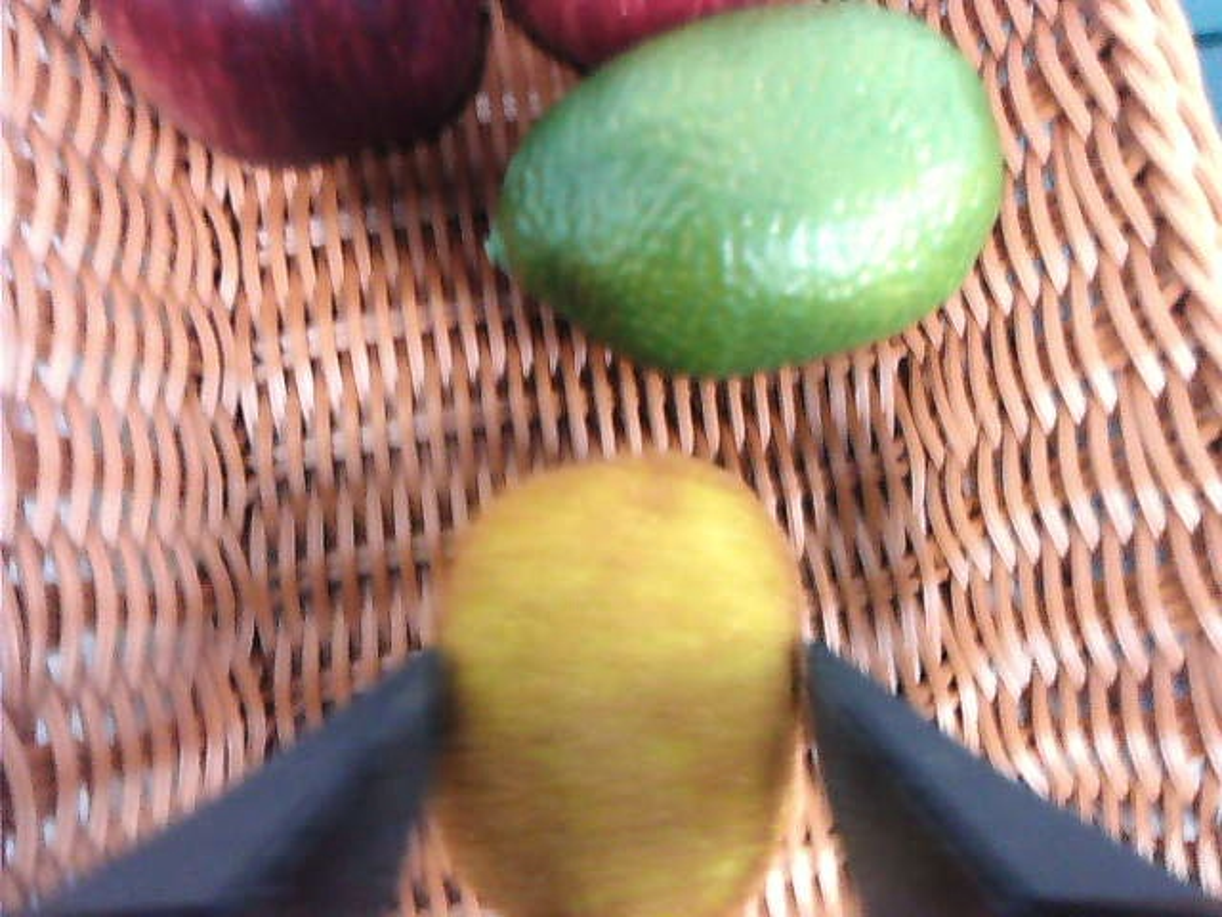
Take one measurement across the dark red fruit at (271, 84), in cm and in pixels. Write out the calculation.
Actual size ≈ 5.6 cm
Edges: (138, 84), (478, 84)
Size in the image = 478 − 138 = 340 px
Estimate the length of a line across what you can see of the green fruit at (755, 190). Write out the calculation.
Actual size ≈ 8.3 cm
Edges: (497, 264), (995, 122)
Size in the image = √((995 − 497)² + (264 − 122)²) = 518 px
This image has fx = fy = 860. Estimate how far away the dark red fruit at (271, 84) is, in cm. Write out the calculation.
Distance from the camera = focal length × actual size / size in the image = 860 × 5.6 / 340 = 14.2 cm
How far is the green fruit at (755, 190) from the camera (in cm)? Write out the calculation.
Distance from the camera = focal length × actual size / size in the image = 860 × 8.3 / 518 = 13.8 cm
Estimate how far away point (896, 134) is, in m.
0.13
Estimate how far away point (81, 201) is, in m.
0.14
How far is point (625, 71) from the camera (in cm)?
13.5
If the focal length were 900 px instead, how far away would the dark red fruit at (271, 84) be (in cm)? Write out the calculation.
Distance from the camera = focal length × actual size / size in the image = 900 × 5.6 / 340 = 14.8 cm
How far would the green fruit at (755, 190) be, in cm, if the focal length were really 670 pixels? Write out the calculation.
Distance from the camera = focal length × actual size / size in the image = 670 × 8.3 / 518 = 10.7 cm
